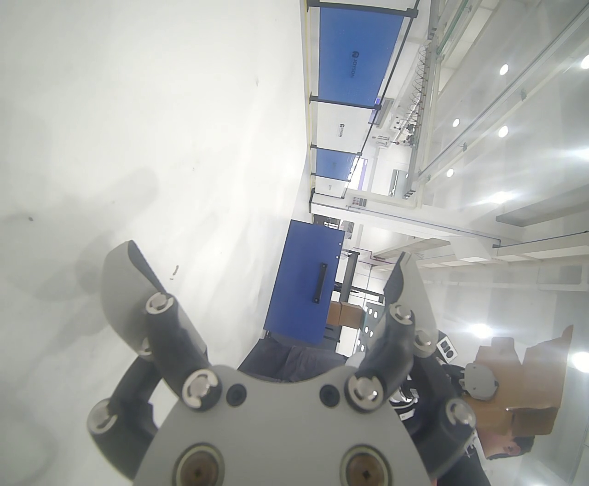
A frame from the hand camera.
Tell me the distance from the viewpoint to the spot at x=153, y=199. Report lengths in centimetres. It's about 13.1 centimetres away.
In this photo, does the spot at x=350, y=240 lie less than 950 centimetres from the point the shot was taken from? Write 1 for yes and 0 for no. 1
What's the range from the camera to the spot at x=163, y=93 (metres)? That's 0.118 metres.
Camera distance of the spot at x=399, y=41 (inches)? The depth is 96.0 inches.
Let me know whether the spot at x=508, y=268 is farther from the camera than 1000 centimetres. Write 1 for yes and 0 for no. 0
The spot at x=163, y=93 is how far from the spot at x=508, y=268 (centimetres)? Looks like 722.2 centimetres.
